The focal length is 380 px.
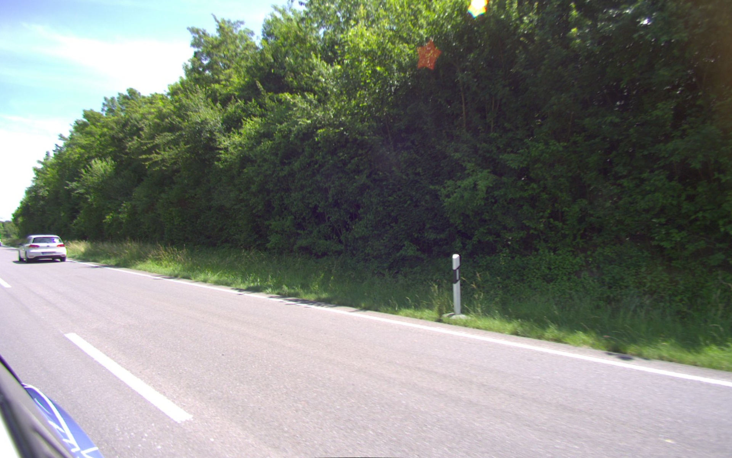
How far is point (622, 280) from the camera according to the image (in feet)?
26.6

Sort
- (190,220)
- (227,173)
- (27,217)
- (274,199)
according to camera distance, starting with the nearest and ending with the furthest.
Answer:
(274,199)
(227,173)
(190,220)
(27,217)

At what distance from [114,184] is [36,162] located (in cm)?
3805

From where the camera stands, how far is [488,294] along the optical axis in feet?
29.9

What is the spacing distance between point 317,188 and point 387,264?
4.87 metres

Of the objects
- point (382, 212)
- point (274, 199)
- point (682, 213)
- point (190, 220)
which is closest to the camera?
point (682, 213)

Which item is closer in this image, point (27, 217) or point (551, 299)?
point (551, 299)

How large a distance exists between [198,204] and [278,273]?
1156cm

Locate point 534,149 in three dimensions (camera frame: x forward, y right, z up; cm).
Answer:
(939, 430, 187)

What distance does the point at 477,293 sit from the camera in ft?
30.7

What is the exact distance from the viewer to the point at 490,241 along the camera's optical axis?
1161cm

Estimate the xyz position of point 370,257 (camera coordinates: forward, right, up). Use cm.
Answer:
(1370, 38, -102)

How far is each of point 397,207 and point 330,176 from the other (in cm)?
384

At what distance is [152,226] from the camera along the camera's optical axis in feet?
86.3

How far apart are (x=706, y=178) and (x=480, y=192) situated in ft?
19.0

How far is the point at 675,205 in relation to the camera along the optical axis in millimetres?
7956

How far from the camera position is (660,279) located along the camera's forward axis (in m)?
7.71

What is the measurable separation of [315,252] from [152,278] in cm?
591

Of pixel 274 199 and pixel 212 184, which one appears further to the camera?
pixel 212 184

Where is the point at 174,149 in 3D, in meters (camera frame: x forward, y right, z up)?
(21.53, -10.51, 4.32)

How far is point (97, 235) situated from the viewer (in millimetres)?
37858

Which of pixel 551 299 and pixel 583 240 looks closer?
pixel 551 299

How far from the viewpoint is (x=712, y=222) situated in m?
8.38
